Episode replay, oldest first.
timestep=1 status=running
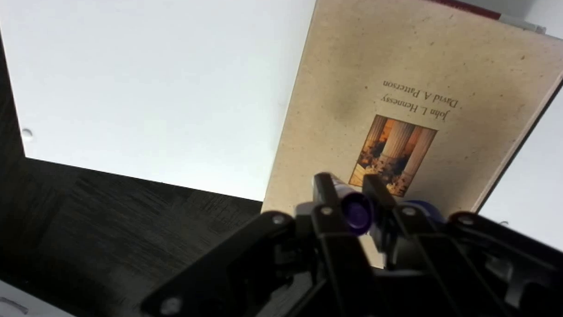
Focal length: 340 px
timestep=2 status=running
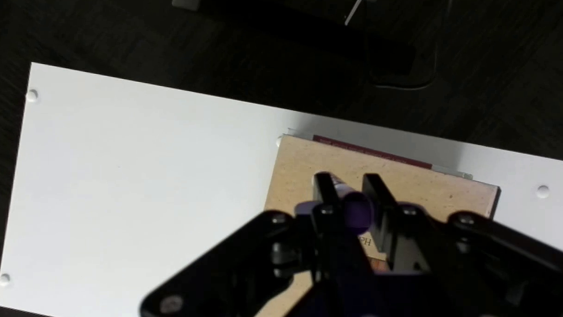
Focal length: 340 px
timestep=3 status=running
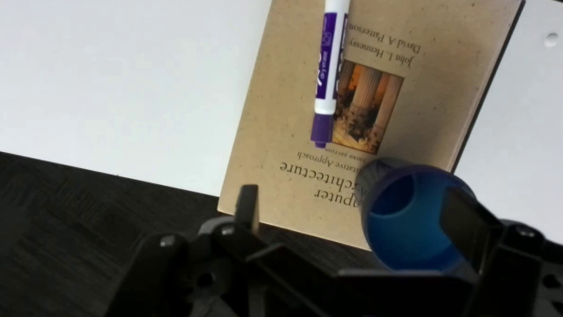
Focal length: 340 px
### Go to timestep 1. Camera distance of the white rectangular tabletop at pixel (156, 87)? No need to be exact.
Approx. 37 cm.

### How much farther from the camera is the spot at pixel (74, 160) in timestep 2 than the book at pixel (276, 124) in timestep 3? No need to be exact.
12 cm.

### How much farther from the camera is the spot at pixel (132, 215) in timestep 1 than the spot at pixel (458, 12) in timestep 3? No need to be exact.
99 cm.

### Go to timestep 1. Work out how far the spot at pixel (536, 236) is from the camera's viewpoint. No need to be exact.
Approx. 43 cm.

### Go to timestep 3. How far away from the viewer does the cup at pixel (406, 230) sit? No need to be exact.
Approx. 25 cm.

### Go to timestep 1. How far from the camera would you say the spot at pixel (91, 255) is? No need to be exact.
Approx. 137 cm.

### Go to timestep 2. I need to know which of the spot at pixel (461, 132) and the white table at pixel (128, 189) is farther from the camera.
The spot at pixel (461, 132).

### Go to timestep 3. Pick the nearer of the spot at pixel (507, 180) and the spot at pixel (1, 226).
The spot at pixel (507, 180).

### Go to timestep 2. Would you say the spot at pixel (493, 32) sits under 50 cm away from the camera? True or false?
False.

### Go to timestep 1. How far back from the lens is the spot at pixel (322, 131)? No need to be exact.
Approx. 28 cm.

